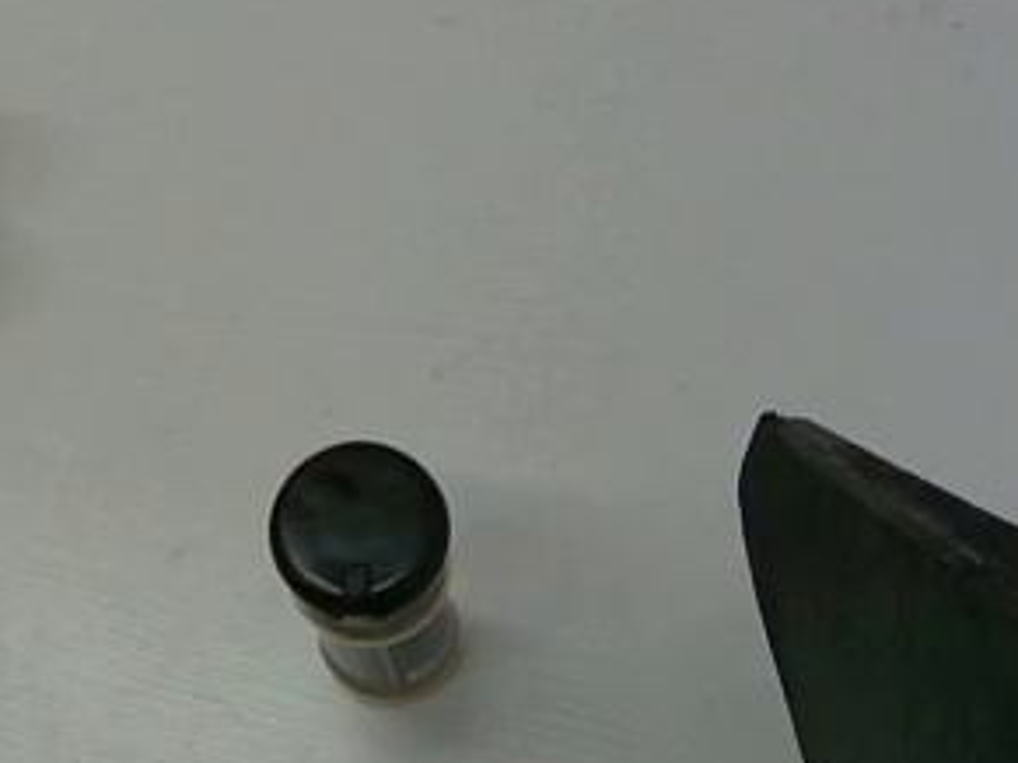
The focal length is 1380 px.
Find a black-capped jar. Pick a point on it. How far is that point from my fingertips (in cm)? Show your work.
Where the fingertips would meet: pixel (320, 443), depth ≈ 14.9 cm
Black-capped jar: pixel (358, 516), depth ≈ 31.0 cm
Ahead = object depth − fingertip depth = 31.0 − 14.9 = 16.1 cm
Right of the fingertips ≈ 0.9 cm
Down from the fingertips ≈ 3.9 cm
Straight-line distance = √(ahead² + right² + down²) = √(16.1² + 0.9² + 3.9²) = 16.6 cm
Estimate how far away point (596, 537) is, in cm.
40.5
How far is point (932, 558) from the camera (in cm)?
10.0
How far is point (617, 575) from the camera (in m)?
0.399
